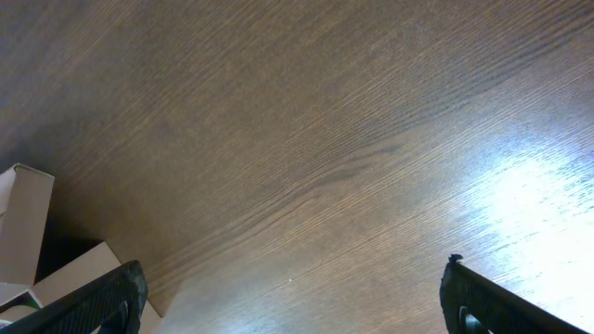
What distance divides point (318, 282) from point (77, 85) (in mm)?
363

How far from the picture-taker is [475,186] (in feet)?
0.999

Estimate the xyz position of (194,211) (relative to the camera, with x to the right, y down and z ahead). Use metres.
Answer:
(-0.120, 0.054, 0.361)

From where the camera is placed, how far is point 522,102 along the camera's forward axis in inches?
10.99

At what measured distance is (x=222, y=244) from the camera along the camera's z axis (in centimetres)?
36.7

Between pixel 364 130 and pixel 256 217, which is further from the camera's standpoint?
pixel 256 217

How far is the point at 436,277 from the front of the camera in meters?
0.336

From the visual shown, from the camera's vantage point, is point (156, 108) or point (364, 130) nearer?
point (364, 130)

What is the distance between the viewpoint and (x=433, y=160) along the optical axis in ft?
0.998

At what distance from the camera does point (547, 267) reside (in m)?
0.314

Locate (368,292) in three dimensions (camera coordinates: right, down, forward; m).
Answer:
(0.088, 0.149, 0.353)

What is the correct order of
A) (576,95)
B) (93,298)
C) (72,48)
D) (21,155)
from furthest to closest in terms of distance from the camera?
(21,155), (72,48), (576,95), (93,298)

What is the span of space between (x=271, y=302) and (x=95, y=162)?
0.278 m

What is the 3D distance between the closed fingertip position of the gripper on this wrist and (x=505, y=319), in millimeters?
55

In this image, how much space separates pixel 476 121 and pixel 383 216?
0.433 feet

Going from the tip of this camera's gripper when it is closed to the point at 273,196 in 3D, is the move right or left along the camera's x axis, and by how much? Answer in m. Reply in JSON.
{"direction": "left", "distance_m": 0.023}

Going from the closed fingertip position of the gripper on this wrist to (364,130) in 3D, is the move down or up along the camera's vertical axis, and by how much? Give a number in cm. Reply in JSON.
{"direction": "up", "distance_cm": 7.1}

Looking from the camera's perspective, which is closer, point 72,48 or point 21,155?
point 72,48

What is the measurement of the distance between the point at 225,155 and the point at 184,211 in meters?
0.092

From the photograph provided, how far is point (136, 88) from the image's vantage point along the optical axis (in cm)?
33.3

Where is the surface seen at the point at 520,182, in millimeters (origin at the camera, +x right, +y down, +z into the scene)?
(225, 16, 297)

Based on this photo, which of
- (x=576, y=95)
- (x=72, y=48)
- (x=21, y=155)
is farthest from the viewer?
(x=21, y=155)

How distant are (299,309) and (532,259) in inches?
10.41

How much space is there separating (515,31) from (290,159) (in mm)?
239

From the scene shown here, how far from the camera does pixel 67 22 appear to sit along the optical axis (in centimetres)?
32.6

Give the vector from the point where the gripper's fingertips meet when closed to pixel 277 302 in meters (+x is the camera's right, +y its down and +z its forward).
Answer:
(-0.021, 0.137, 0.281)

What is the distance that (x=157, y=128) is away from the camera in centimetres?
34.2
